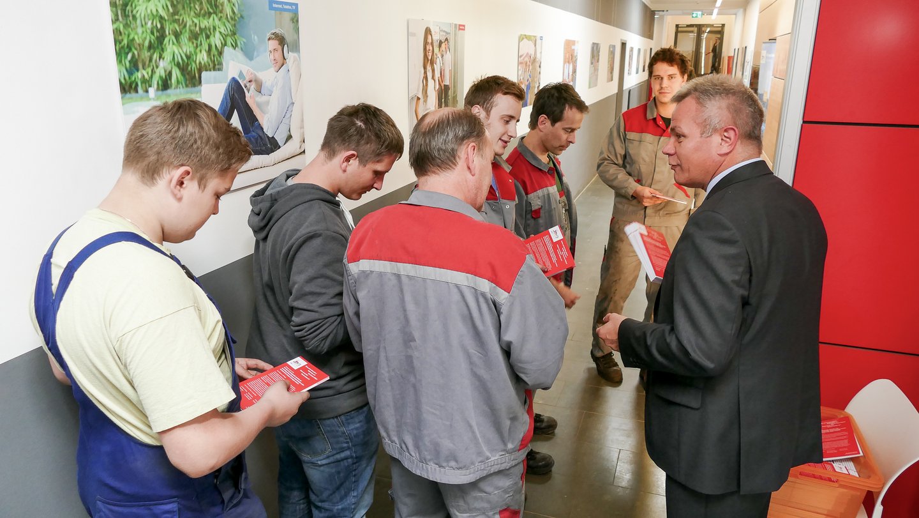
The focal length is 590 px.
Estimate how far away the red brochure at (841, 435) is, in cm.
234.6
